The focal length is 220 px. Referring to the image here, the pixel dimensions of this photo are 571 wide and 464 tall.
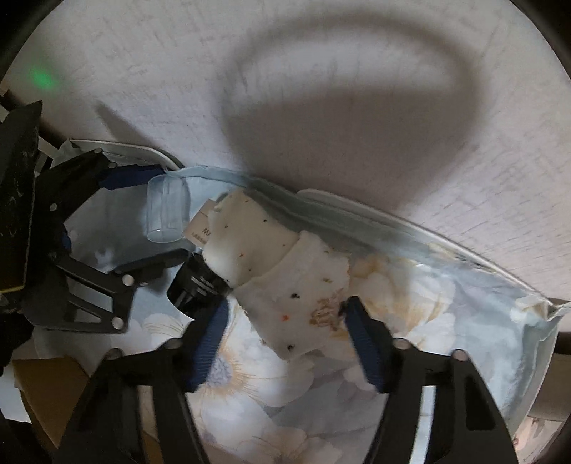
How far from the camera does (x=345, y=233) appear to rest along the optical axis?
5.29 inches

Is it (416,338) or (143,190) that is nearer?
(416,338)

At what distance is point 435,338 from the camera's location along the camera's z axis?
11.4 cm

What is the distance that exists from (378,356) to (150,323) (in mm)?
158

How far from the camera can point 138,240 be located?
15.1cm

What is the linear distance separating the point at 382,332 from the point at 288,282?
0.164 ft

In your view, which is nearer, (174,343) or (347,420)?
(174,343)

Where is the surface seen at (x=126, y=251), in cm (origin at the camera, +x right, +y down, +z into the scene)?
(-13.4, 0.6, 15.1)

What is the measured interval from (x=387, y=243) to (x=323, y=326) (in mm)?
64

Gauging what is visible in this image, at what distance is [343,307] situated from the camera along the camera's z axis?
111 millimetres

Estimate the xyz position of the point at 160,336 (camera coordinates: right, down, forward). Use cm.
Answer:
(-9.4, 7.0, 13.7)

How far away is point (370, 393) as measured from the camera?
0.377ft

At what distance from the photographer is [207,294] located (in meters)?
0.123

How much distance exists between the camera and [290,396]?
0.393ft

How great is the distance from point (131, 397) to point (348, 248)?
0.138m

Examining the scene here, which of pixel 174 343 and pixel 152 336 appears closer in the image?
pixel 174 343

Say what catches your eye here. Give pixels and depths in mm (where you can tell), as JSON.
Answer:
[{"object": "floral-printed cloth", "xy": [250, 393]}, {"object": "sock", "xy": [286, 278], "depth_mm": 105}, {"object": "light wall", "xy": [321, 71]}]

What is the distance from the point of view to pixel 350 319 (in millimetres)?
103
